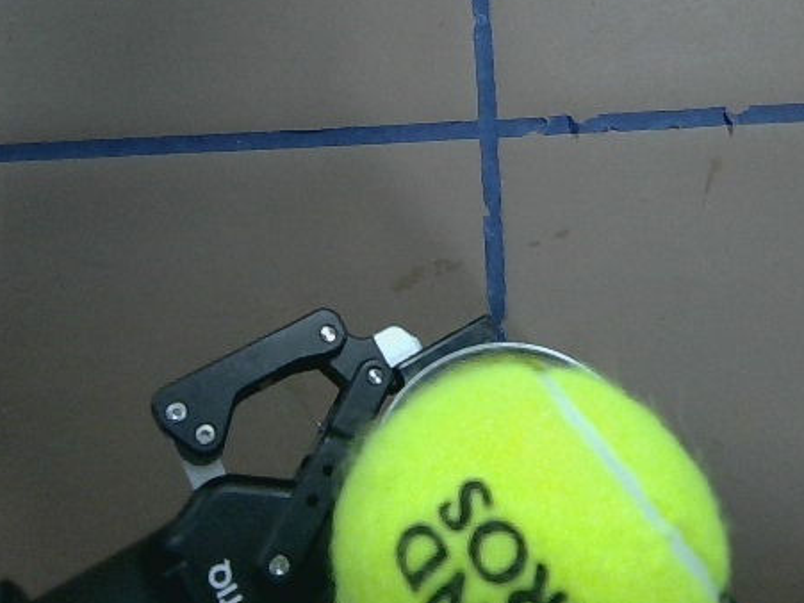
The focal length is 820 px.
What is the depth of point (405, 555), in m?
0.155
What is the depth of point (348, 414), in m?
0.246
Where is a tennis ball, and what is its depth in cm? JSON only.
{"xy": [519, 489], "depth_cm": 15.4}
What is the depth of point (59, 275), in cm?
44.0
